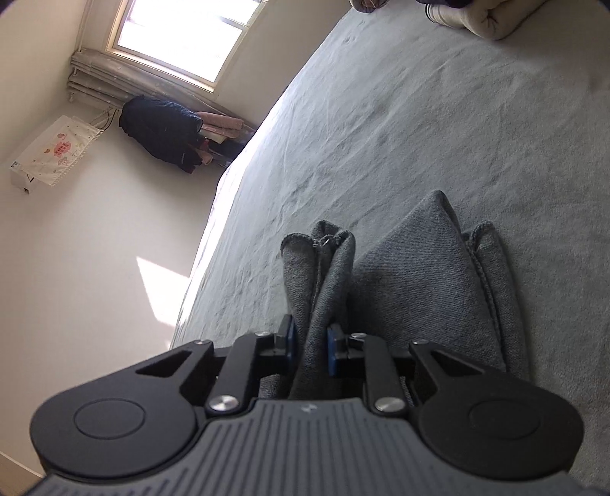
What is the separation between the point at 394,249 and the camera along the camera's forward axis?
19.0cm

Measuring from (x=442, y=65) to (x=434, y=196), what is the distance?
0.698ft

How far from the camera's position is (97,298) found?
4.863 feet

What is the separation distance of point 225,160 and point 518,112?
9.080 ft

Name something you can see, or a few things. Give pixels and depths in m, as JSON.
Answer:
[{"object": "grey garment", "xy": [419, 275], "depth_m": 0.164}, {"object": "sheet", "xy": [438, 114], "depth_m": 0.234}]

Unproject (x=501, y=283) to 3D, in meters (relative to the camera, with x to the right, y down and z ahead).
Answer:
(0.104, 0.016, 0.125)

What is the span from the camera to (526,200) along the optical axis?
0.13 m

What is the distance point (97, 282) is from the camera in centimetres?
153.0

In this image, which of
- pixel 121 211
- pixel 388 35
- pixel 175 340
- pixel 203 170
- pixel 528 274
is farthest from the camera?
pixel 203 170

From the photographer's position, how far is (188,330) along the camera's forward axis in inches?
37.08

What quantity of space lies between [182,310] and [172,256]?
957 millimetres

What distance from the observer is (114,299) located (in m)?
1.57

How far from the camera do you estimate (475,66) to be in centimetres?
20.0

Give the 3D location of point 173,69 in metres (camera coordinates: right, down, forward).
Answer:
(-1.296, -1.784, 2.107)

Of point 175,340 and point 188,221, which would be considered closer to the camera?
point 175,340

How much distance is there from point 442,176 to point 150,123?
8.715 ft

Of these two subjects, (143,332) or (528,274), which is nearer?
(528,274)

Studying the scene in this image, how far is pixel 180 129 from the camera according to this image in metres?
2.14
